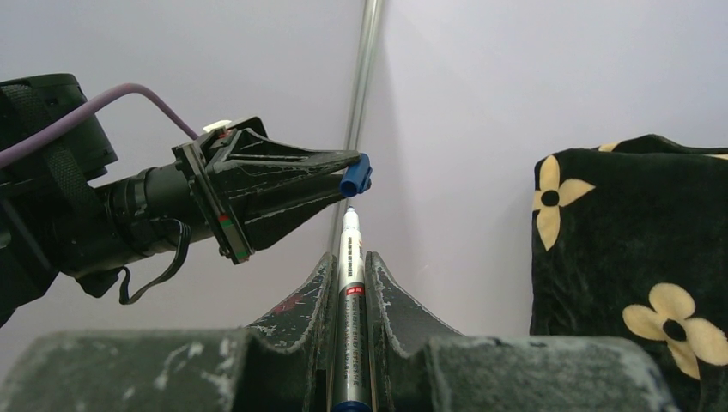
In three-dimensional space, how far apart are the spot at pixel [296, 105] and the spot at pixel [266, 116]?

3.4 inches

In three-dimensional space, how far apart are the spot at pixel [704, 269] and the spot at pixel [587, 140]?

12.9 inches

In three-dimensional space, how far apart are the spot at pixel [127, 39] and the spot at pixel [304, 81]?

14.2 inches

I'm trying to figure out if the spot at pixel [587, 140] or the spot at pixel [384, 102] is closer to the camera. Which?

the spot at pixel [587, 140]

